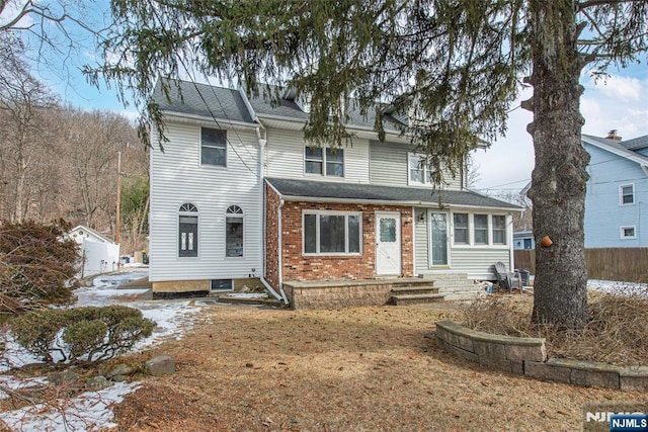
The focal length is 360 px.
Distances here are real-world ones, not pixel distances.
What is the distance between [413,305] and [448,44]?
6.48 metres

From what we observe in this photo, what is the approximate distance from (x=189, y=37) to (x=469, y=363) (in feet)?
16.6

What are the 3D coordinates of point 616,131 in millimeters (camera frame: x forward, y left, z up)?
(21094, -17162, 4997)

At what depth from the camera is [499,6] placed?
434 cm

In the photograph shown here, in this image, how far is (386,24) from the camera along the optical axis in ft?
15.6

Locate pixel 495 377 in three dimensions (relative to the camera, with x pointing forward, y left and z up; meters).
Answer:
(3.97, -1.90, -1.79)

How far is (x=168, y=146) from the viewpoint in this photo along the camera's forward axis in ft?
34.5

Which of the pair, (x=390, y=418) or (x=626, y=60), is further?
(x=626, y=60)

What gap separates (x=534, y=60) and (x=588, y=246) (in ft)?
62.8

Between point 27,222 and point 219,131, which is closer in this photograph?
point 27,222

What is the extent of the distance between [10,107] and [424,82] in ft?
22.6

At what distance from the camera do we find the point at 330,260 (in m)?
10.6

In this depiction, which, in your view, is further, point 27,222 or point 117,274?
point 117,274

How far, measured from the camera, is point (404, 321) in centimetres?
734

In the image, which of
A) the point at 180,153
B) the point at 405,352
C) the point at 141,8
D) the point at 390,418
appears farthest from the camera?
the point at 180,153

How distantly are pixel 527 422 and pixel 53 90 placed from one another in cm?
886

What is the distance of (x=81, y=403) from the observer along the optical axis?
2.92 m

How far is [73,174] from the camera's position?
1064 inches

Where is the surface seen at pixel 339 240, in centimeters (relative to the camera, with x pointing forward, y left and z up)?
(1082, -47, -73)

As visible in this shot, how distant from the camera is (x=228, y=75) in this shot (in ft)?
14.1

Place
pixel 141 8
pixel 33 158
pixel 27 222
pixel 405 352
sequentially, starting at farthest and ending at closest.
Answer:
pixel 33 158 > pixel 27 222 > pixel 405 352 > pixel 141 8

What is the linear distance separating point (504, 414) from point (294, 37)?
14.9ft

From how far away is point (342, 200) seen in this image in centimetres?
1029
